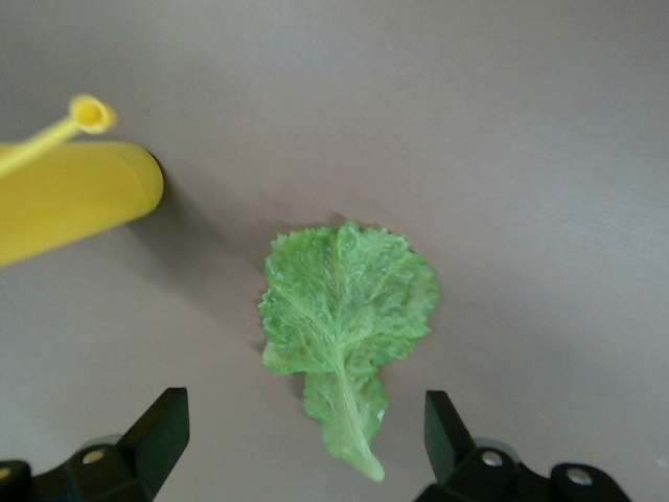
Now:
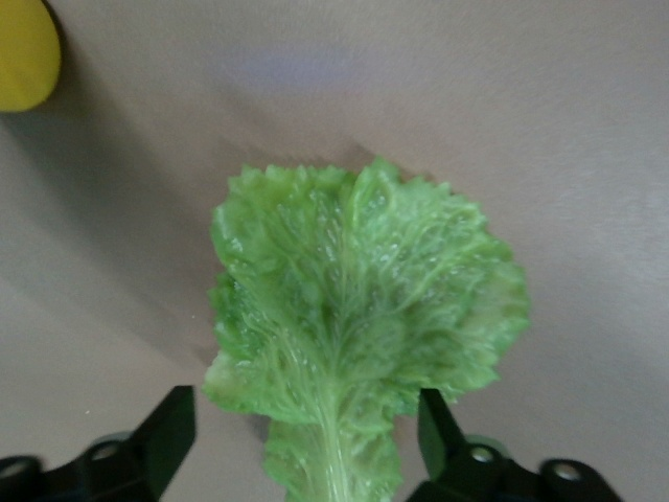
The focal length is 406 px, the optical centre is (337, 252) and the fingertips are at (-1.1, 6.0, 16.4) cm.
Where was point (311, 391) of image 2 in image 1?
[327, 353]
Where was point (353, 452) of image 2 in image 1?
[356, 388]
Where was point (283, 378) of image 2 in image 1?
[310, 348]
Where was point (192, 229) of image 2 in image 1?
[245, 270]
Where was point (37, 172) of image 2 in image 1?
[147, 249]
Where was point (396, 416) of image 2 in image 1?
[379, 365]
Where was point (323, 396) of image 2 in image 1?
[335, 355]
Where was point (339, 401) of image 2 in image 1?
[344, 356]
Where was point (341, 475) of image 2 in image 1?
[351, 401]
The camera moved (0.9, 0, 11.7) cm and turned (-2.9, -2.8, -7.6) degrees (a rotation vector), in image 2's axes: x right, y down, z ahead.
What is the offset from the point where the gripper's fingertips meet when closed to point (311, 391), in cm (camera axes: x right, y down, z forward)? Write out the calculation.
Match in image 1: (327, 353)
Lens distortion: small
With the camera's turn undone = (327, 353) rotated by (2.9, 2.8, 7.6) degrees = (335, 331)
Disparity in y = 331 - 391 = -60 px
Pixels from centre = 331 - 252 = 79 px
Depth = (focal length * move down - pixels from centre * move ahead) / disparity = (406 * 0 - 79 * 11.7) / (-60) = (0 - 924.3) / (-60) = -924.3 / (-60) = 15.4 cm
Right of the camera = (x - centre x) * depth / focal length = (311 - 337) * 15.4 / 406 = -1.0 cm
Down from the camera = (y - centre y) * depth / focal length = (391 - 252) * 15.4 / 406 = 5.3 cm
Offset = (right, down, depth) - fingertips = (-1.0, 5.3, 15.4) - (-1.1, 6.0, 16.4) = (0.1, -0.7, -1.0) cm
Is that point where the fingertips would close? yes
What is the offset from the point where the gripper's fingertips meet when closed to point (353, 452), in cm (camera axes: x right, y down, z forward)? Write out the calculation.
Match in image 1: (356, 388)
Lens distortion: small
With the camera's turn undone = (356, 388) rotated by (2.9, 2.8, 7.6) degrees = (359, 368)
Disparity in y = 368 - 452 = -84 px
Pixels from centre = 368 - 252 = 116 px
Depth = (focal length * move down - pixels from centre * move ahead) / disparity = (406 * 0 - 116 * 11.7) / (-84) = (0 - 1357.2) / (-84) = -1357.2 / (-84) = 16.2 cm
Right of the camera = (x - centre x) * depth / focal length = (353 - 337) * 16.2 / 406 = 0.6 cm
Down from the camera = (y - centre y) * depth / focal length = (452 - 252) * 16.2 / 406 = 8.0 cm
Offset = (right, down, depth) - fingertips = (0.6, 8.0, 16.2) - (-1.1, 6.0, 16.4) = (1.7, 2.0, -0.2) cm
Is that point where the fingertips would close? no
